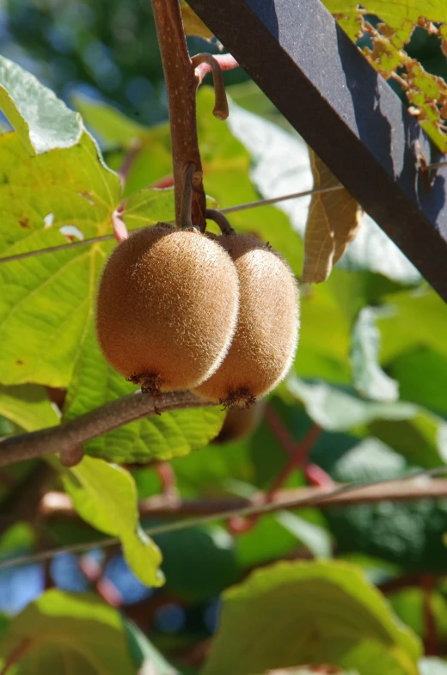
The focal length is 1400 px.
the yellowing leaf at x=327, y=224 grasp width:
2.2 cm
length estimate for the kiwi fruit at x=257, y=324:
6.2 cm
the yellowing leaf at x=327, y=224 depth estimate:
61.1 cm
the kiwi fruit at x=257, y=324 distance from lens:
53.7 cm
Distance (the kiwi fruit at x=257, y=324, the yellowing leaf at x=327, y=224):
9.2 cm
